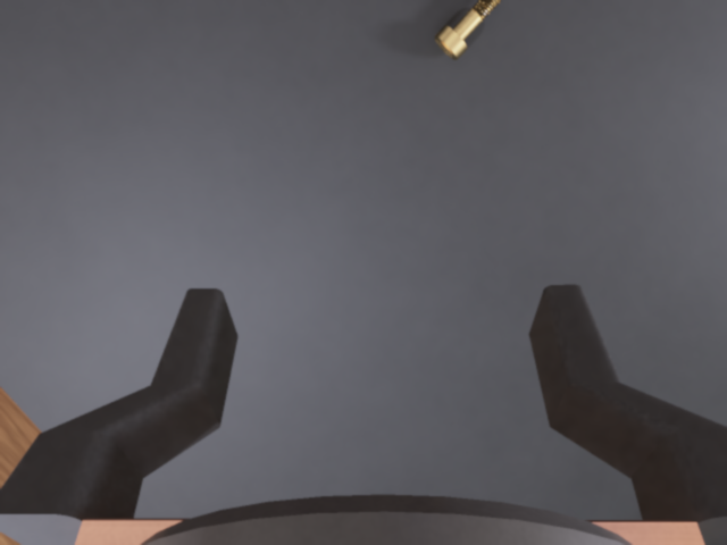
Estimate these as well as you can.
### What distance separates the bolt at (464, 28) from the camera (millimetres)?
The depth is 322 millimetres.

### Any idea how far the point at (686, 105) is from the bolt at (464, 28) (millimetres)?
Best guess: 151 millimetres.

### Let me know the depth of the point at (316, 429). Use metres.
It's roughly 0.421 metres from the lens.

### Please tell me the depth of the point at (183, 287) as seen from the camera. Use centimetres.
Around 38.4 centimetres.

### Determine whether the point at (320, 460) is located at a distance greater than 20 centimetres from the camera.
Yes.

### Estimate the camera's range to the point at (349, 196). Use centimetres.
Estimated at 36.6 centimetres.

